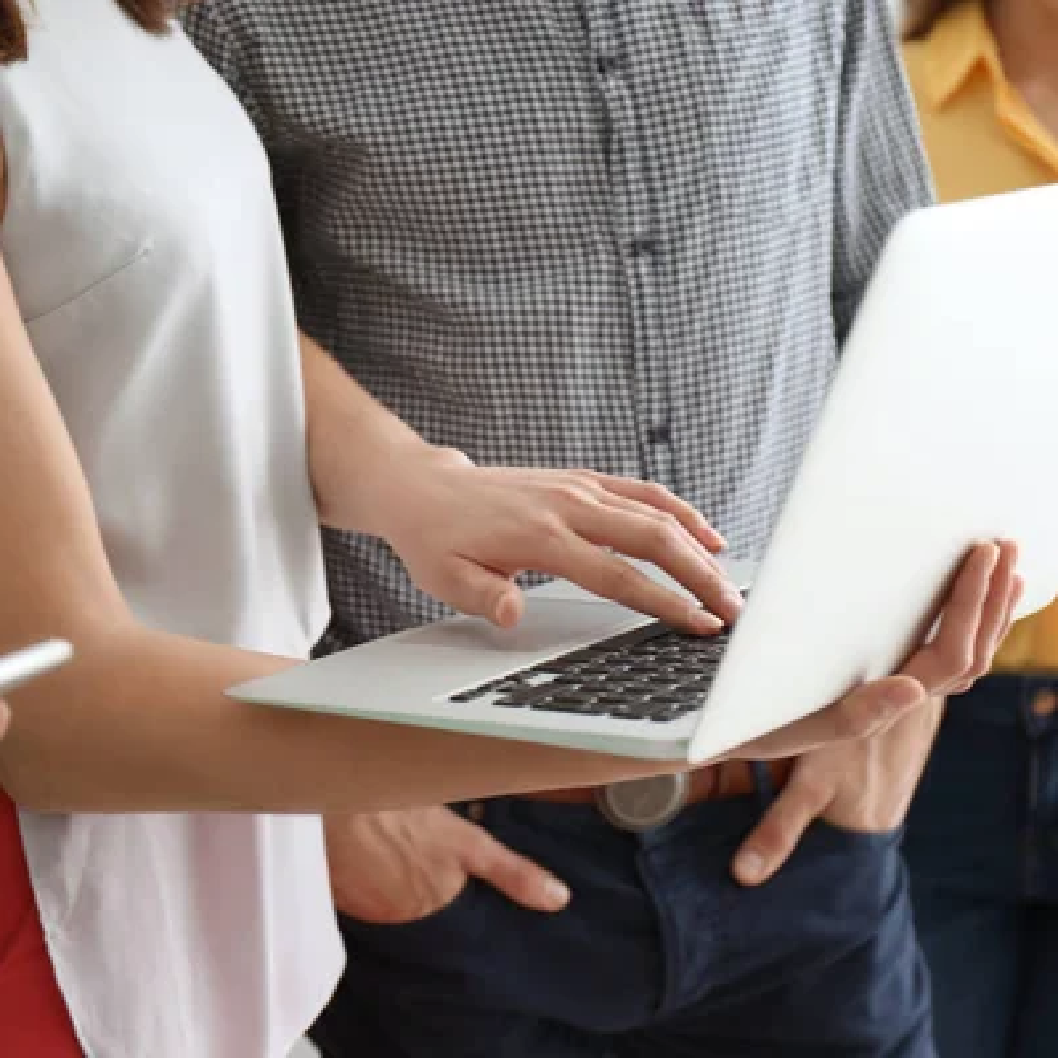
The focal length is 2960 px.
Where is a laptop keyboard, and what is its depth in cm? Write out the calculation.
Position in the image: (616, 677)
Opposite edges: (452, 698), (719, 661)
Size in pixels = √((719 − 452)² + (698 − 661)²) = 270 px
Real size ≈ 11.0 cm
Distance = focal length × real size ÷ size in pixels = 2960 × 11.0 ÷ 270 = 120.6 cm
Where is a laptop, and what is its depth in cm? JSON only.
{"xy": [876, 486], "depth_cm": 111.1}
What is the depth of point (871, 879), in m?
1.685
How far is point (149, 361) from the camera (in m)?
1.266
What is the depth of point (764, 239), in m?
1.666
